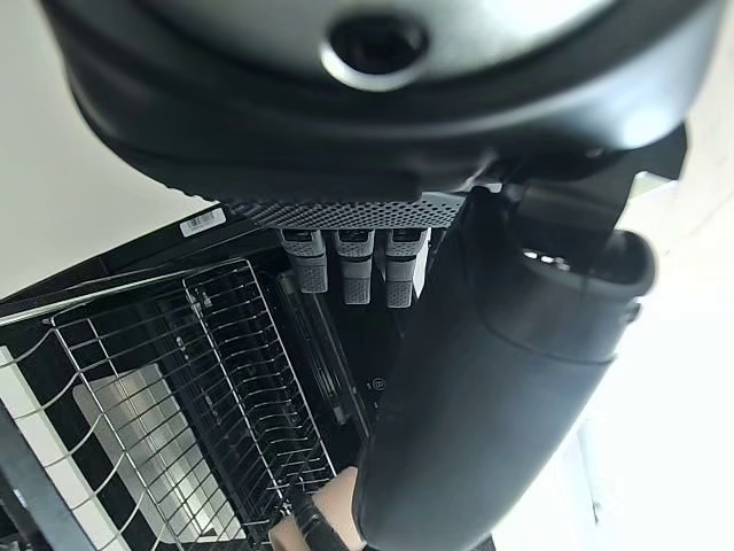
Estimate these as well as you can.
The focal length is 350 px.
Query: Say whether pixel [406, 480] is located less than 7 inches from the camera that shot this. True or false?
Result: True.
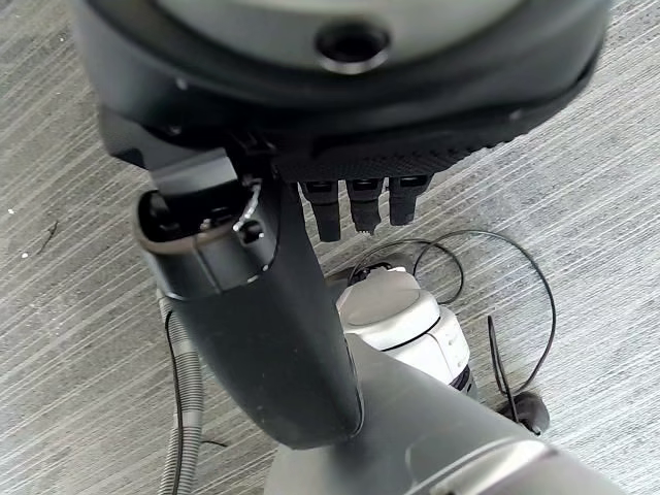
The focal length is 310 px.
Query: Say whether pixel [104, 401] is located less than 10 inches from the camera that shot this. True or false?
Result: False.
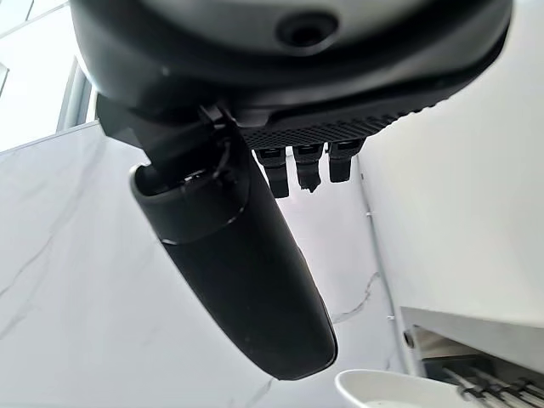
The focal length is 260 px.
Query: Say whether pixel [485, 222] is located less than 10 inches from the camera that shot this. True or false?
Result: True.
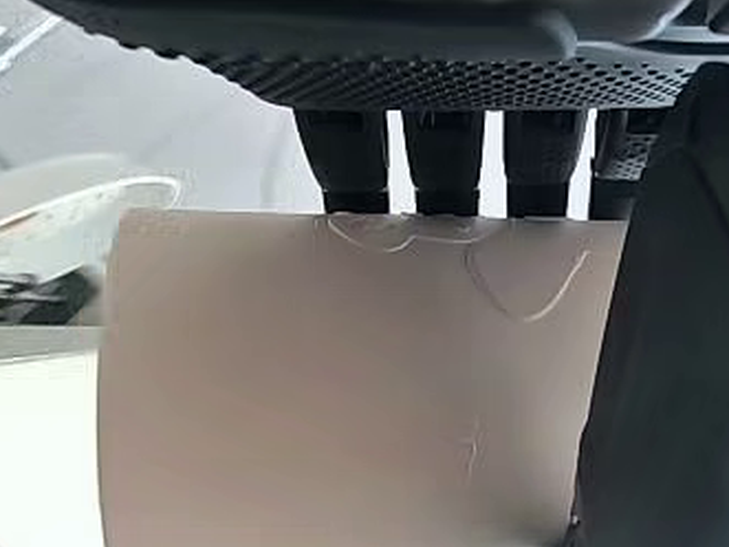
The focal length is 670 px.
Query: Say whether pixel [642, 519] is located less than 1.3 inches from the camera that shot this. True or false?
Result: False.
